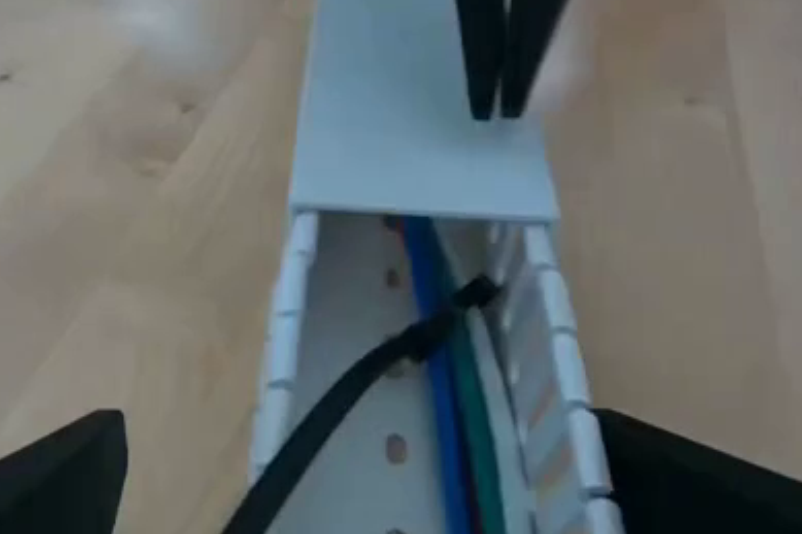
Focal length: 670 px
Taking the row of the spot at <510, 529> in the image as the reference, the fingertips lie above it.
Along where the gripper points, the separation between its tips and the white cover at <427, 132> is 4.1 cm.
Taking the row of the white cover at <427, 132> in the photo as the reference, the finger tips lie below it.
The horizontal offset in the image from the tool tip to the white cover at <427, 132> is 1.5 cm to the right.
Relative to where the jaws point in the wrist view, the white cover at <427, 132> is 4.6 cm up.
